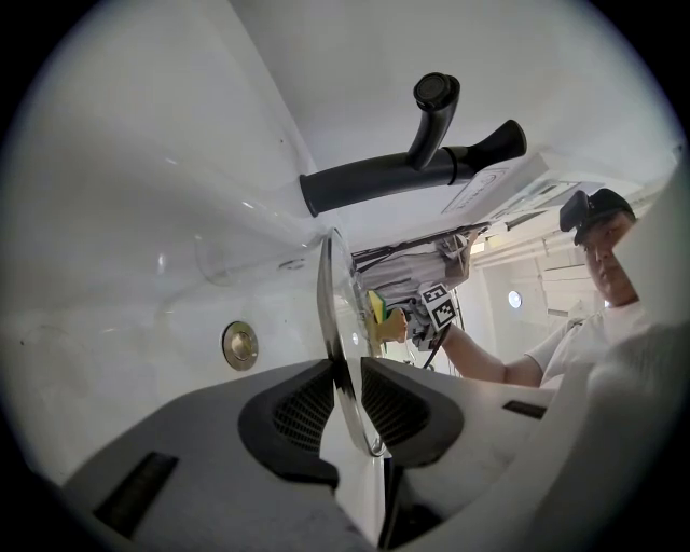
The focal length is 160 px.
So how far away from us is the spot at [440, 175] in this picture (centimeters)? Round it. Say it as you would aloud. thirteen centimetres
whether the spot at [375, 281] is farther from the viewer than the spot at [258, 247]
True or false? true
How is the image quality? Fisheye view, somewhat soft
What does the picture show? A gripper holds a shiny, thin-edged object over a white sink, with a person in a cap and white top off to the right.
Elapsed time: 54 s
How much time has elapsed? 54 seconds have elapsed.
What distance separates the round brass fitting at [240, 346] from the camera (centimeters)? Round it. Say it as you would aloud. sixteen centimetres
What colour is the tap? The tap is black.
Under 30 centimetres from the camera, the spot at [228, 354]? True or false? true
